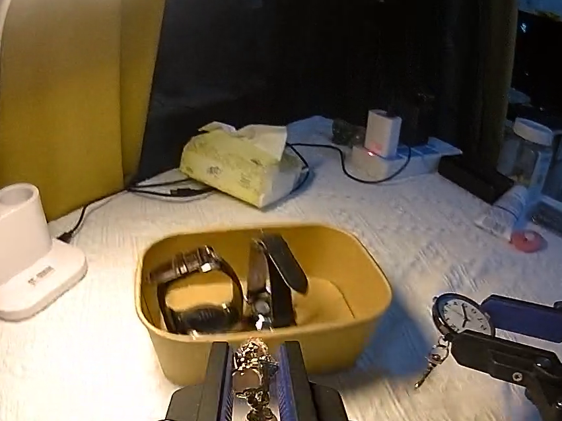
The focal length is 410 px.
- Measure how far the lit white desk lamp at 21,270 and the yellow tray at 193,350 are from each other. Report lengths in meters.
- Approximately 0.20 meters.
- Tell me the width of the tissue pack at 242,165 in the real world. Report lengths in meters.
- About 0.09 meters.
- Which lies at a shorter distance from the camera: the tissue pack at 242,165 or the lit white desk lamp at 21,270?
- That's the lit white desk lamp.
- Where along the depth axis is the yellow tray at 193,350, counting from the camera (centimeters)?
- 22 centimeters.
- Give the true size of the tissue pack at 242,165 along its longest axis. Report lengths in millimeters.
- 137 millimeters.
